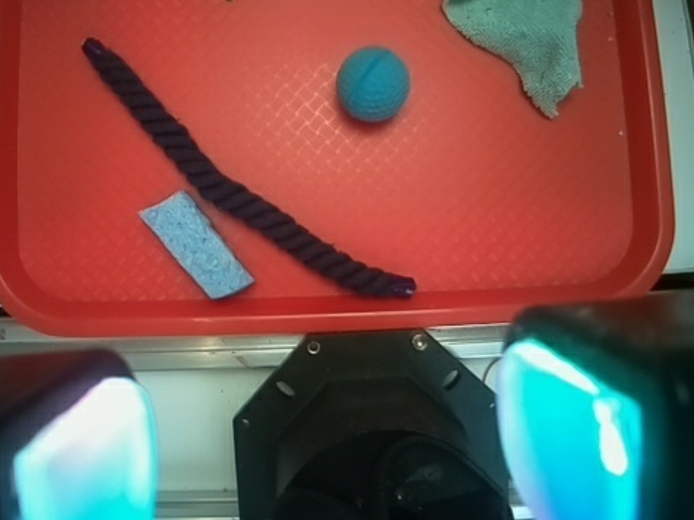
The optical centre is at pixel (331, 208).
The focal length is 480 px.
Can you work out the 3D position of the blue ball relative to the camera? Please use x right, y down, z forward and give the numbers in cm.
(2.2, -6.5, 25.2)
